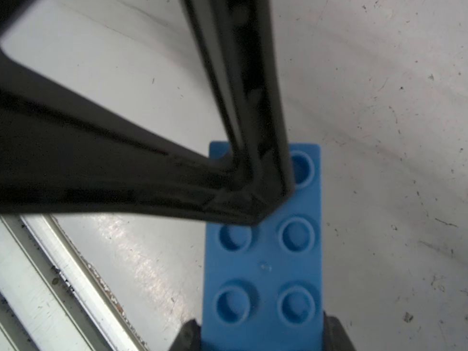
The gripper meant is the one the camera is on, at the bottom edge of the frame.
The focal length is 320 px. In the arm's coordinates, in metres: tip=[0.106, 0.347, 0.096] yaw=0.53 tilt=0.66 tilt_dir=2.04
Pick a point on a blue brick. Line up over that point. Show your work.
Blue brick: at (264, 263)
Where the gripper would land: (261, 338)
Offset right in the picture ≈ 0.000 m
Offset up in the picture ≈ 0.021 m
Picture right, in the arm's axes = (cos(yaw), sin(yaw)) = (cos(0.53), sin(0.53)) = (0.863, 0.506)
Picture up, in the arm's axes = (-sin(yaw), cos(yaw)) = (-0.506, 0.863)
Move = offset right * picture right + offset up * picture up = 0.000 * (0.863, 0.506) + 0.021 * (-0.506, 0.863) = (-0.011, 0.018) m
New position = tip + move = (0.106, 0.347) + (-0.011, 0.018) = (0.095, 0.365) m
Distance to move = sqrt((-0.011)^2 + 0.018^2) = 0.021 m
Lined up before the move (within 0.02 m)? 0.021 >= 0.02, so no
